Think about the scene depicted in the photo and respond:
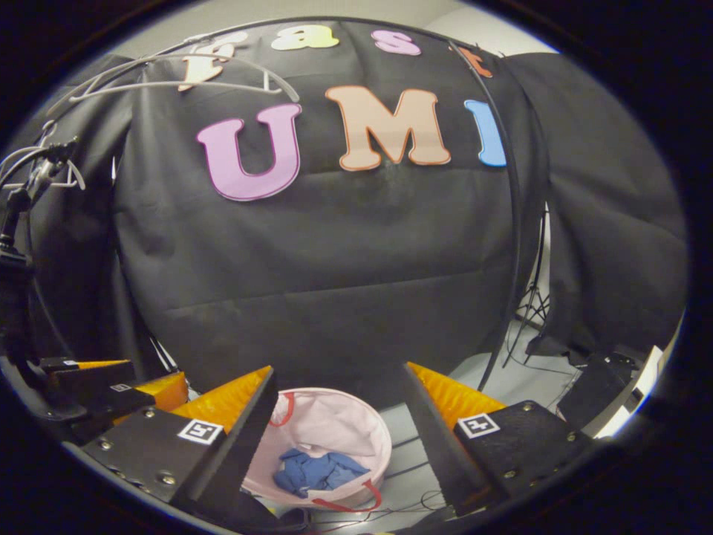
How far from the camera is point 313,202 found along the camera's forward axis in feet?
1.880

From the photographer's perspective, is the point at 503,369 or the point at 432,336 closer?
the point at 432,336

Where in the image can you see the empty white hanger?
(177, 82)

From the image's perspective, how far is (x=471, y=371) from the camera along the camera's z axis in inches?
41.33

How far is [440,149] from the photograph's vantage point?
591mm

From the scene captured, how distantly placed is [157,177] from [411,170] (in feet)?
2.368

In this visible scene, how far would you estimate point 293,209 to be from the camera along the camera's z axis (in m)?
0.570

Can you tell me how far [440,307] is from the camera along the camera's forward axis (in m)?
0.722

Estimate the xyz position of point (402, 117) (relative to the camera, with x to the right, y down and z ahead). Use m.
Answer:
(0.140, -0.477, 0.536)

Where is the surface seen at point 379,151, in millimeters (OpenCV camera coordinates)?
(69, -350, 562)

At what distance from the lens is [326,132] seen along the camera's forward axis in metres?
0.522

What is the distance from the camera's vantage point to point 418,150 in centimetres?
57.9

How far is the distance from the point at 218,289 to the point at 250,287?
9.6 centimetres

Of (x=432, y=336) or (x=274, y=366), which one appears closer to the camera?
(x=274, y=366)

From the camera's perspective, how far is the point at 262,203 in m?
0.555

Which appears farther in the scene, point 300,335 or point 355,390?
point 355,390

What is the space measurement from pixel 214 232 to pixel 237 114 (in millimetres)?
396

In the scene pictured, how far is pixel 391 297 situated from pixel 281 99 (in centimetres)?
71.4
